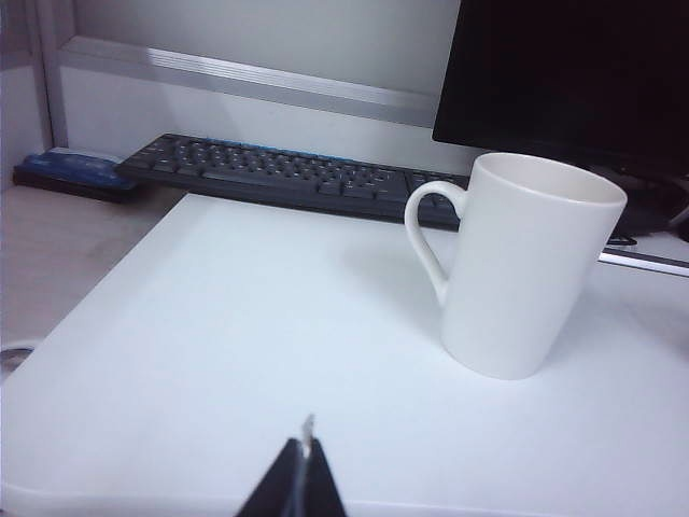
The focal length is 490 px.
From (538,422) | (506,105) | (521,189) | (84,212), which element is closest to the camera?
(521,189)

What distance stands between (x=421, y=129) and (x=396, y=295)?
28.5 centimetres

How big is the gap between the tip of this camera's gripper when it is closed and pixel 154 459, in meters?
0.161

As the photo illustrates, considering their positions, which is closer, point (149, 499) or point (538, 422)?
point (149, 499)

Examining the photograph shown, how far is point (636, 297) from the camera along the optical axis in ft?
1.435

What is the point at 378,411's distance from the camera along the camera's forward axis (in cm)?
27.0

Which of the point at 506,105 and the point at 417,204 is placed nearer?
the point at 417,204

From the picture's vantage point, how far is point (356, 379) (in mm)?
290

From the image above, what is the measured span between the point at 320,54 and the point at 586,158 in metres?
0.316

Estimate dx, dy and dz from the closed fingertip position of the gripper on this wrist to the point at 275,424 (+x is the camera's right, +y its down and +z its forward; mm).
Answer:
(-31, 47, 156)

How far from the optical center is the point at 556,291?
276mm

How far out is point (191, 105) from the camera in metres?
0.592

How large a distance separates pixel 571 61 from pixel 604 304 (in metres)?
0.227

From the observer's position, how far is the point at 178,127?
1.983 ft

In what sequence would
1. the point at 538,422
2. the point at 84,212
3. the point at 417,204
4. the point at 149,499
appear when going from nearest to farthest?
1. the point at 149,499
2. the point at 538,422
3. the point at 417,204
4. the point at 84,212

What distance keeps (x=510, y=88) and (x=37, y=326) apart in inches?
17.84

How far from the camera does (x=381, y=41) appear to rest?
0.563 m

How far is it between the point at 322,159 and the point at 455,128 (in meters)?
0.162

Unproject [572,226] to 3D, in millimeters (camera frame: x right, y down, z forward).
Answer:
(112, -17, 253)

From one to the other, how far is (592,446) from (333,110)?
452mm

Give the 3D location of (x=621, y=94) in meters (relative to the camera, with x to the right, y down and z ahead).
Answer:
(0.255, -0.157, 0.467)

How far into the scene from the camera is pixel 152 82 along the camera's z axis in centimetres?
58.3

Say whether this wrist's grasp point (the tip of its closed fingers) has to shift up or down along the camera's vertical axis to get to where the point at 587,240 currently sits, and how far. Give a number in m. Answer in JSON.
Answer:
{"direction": "up", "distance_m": 0.048}

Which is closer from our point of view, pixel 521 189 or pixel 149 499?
pixel 149 499

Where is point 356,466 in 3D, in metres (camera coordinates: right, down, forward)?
(0.002, 0.100, 0.236)

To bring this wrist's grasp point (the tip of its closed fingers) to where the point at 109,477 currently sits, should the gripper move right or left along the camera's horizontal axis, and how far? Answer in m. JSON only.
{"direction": "left", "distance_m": 0.096}

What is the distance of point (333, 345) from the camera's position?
0.315 metres
